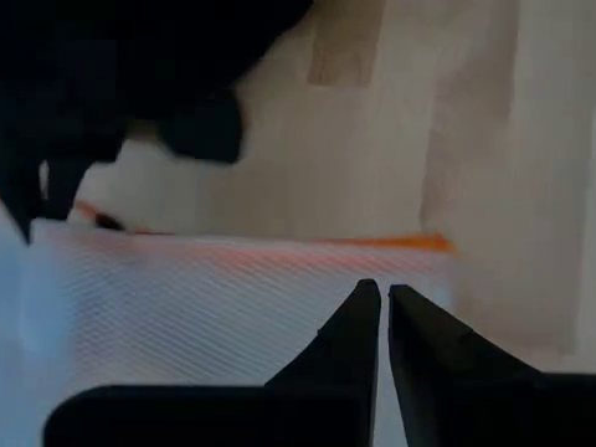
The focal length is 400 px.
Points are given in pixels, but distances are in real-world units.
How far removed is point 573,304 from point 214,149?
198 mm

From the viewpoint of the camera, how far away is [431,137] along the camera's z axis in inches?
9.34

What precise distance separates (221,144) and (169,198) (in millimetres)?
114

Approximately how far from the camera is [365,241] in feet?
0.777

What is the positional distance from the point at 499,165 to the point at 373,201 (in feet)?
0.248

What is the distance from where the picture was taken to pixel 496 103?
0.228 m

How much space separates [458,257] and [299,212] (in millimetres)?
100

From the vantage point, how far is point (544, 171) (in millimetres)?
211

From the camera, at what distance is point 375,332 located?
0.233 feet

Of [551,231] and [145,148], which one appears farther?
[145,148]

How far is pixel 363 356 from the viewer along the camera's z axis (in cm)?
6.2

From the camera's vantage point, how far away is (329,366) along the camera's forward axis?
2.36 inches

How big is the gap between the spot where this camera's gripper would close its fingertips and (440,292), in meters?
0.125

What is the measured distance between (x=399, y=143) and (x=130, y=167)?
0.652 ft

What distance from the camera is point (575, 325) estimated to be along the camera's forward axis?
0.628 feet

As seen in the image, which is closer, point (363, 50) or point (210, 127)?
point (210, 127)

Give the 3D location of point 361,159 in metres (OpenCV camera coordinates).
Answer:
(0.040, -0.040, 0.250)

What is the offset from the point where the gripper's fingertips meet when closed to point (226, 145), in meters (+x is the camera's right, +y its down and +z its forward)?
(-0.055, -0.057, 0.090)

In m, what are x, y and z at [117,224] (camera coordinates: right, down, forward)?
(-0.131, 0.001, 0.307)

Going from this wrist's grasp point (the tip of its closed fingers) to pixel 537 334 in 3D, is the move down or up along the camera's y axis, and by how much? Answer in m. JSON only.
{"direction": "down", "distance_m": 0.038}

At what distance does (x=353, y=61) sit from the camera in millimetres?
266

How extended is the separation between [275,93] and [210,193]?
82 mm

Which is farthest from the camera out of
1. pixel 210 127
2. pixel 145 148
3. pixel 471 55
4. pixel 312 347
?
pixel 145 148

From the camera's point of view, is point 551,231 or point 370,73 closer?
point 551,231

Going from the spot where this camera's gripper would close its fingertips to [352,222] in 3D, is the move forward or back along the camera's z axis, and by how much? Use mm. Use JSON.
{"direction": "forward", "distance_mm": 136}

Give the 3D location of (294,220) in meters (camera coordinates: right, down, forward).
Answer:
(-0.001, -0.002, 0.258)

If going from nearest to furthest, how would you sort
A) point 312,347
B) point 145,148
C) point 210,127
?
point 312,347
point 210,127
point 145,148
